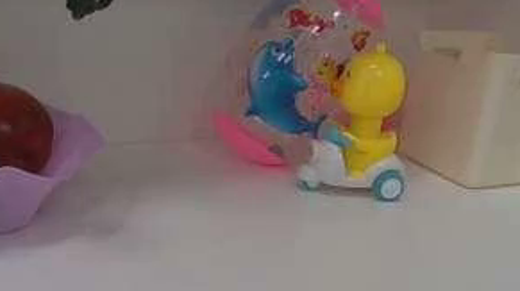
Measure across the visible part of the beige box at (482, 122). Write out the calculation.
True size ≈ 12.1 cm
Endpoints: (467, 186), (499, 50)
Size in pixels = √((499 − 467)² + (186 − 50)²) = 140 px
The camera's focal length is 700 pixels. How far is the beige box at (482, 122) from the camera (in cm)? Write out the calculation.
Distance from the camera = focal length × true size / size in pixels = 700 × 12.1 / 140 = 60.5 cm
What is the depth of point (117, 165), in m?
0.616
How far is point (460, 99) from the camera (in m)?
0.618
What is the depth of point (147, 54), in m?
0.647
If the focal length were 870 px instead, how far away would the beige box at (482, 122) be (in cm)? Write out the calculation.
Distance from the camera = focal length × true size / size in pixels = 870 × 12.1 / 140 = 75.2 cm
